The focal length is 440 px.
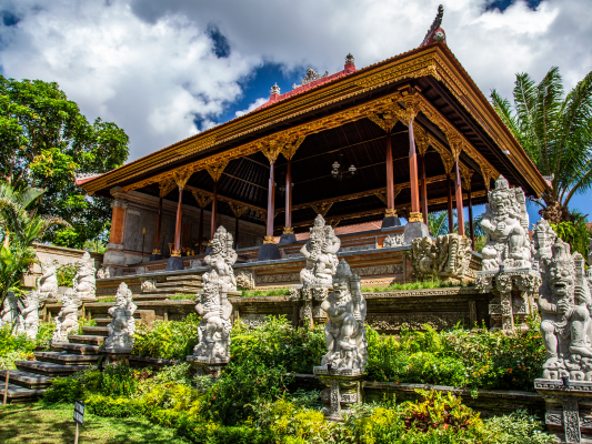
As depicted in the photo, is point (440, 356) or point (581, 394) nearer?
point (581, 394)

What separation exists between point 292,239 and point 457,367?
7.97m

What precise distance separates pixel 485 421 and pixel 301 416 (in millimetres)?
1832

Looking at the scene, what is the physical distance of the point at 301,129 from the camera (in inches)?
509

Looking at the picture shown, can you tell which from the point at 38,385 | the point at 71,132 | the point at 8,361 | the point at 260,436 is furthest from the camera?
the point at 71,132

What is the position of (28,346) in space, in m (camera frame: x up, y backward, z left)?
(-2.76, -9.69, 5.90)

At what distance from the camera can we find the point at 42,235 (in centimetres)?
2074

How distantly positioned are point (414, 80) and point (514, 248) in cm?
590

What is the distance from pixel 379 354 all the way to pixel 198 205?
686 inches

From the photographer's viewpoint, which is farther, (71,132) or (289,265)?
(71,132)

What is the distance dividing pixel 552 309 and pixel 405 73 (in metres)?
7.56

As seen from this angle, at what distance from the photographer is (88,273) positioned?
38.0ft

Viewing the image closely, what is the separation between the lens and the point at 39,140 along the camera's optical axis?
20911 millimetres

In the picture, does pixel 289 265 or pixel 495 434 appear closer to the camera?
pixel 495 434

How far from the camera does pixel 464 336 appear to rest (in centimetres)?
554

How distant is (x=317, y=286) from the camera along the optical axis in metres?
7.36

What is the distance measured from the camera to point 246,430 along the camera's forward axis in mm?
4770

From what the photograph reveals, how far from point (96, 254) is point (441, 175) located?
1469 centimetres

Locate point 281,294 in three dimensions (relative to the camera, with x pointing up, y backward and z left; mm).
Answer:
(-1425, -8536, 280)

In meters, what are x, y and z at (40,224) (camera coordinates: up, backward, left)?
(-0.08, -12.83, 7.45)

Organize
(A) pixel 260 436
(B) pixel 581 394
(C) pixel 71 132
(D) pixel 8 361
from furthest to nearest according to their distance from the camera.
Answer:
(C) pixel 71 132 → (D) pixel 8 361 → (A) pixel 260 436 → (B) pixel 581 394

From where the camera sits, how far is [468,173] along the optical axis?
15523mm

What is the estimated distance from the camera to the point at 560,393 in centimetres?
370
